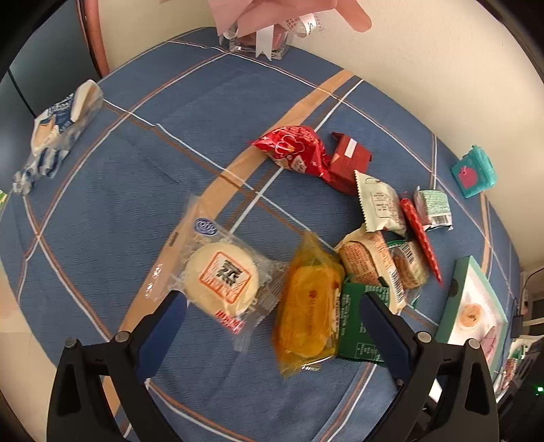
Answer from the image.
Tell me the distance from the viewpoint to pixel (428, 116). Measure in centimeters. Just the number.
31.9
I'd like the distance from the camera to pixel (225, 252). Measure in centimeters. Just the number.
13.0
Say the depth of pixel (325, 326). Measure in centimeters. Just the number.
12.8
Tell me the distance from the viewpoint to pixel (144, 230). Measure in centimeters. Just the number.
16.9
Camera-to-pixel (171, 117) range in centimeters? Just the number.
21.2
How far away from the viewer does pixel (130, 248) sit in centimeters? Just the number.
16.2
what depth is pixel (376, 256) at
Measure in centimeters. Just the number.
16.7
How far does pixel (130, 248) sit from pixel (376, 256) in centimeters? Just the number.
22.5
